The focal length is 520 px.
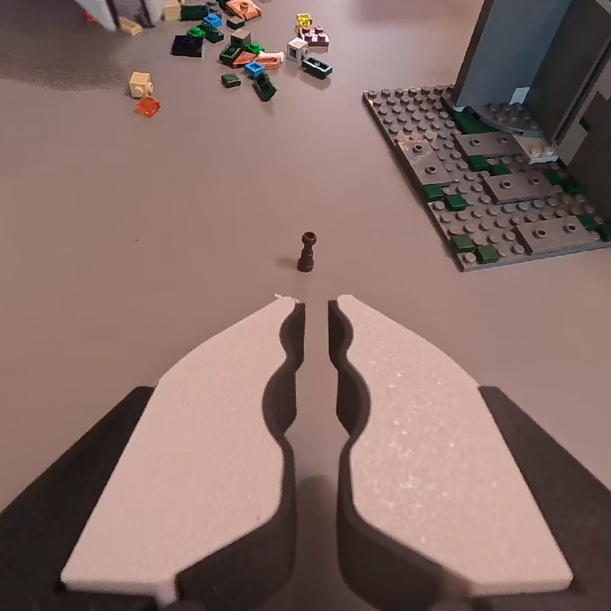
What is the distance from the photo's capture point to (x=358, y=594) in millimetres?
74

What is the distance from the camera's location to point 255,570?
0.068 metres

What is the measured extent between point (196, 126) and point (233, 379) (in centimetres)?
19.8

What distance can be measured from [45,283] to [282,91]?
164 mm

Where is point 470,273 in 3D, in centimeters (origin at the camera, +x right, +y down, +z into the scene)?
(7.1, -1.3, 22.0)

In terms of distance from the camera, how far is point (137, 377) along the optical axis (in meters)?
0.177

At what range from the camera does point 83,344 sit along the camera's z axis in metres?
0.183

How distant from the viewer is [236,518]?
0.229ft

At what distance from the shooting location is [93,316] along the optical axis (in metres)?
0.190

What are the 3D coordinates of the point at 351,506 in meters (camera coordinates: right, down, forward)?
(0.007, 0.029, 0.071)

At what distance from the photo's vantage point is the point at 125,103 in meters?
0.268

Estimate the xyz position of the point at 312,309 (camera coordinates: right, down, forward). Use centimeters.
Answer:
(0.3, 0.2, 20.2)

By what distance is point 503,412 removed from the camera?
0.088 metres

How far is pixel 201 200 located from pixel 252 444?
168 mm

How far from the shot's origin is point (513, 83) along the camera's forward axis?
27.3 cm
